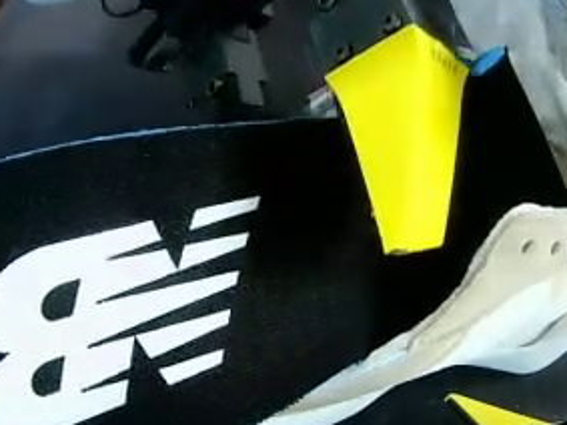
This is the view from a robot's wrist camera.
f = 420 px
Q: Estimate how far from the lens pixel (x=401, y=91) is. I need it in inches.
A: 2.7
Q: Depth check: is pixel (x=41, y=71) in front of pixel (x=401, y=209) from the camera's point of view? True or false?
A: false
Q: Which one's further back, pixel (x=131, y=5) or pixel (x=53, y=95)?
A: pixel (x=131, y=5)
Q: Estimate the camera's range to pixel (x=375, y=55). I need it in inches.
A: 2.8
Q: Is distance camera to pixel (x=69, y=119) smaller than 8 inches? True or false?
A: false
